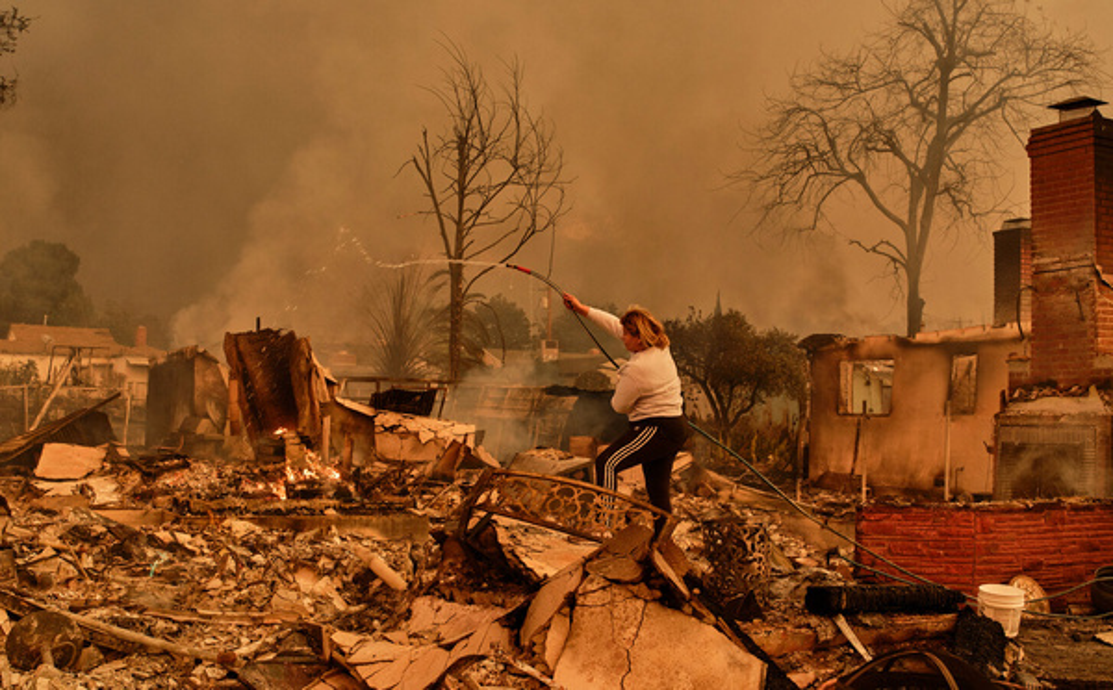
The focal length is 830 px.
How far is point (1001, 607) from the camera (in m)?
5.238
